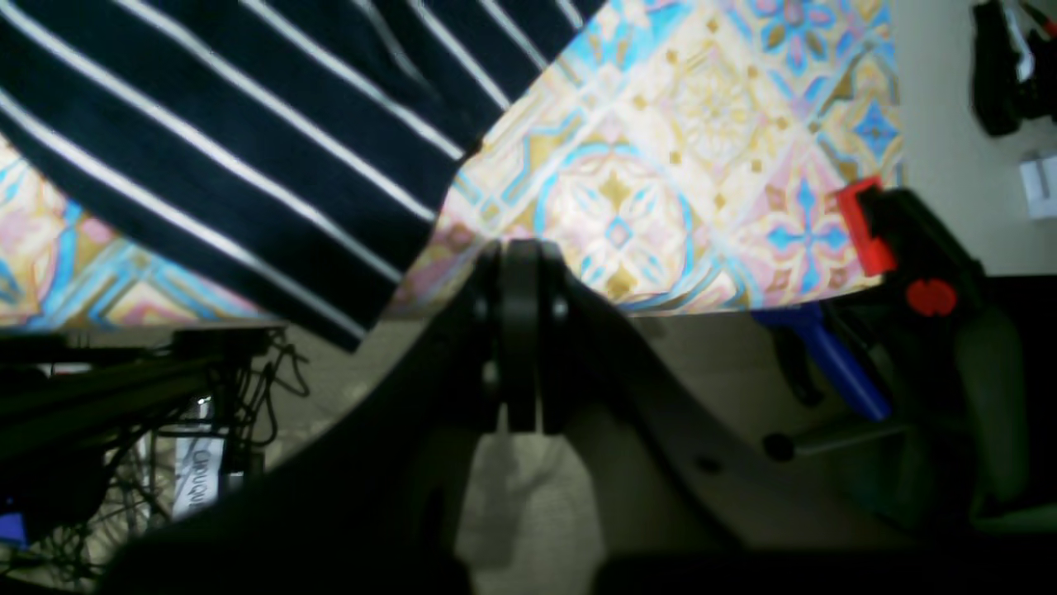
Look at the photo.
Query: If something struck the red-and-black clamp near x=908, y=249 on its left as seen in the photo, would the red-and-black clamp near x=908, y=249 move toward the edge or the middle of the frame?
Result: the edge
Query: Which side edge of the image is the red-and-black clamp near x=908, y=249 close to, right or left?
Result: right
